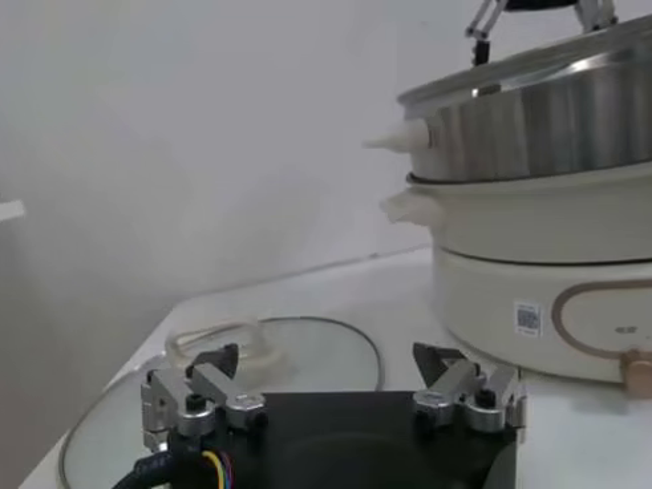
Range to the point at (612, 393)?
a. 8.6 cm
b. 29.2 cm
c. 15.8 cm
b

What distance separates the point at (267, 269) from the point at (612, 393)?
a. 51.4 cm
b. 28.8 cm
a

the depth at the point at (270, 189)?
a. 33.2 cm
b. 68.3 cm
b

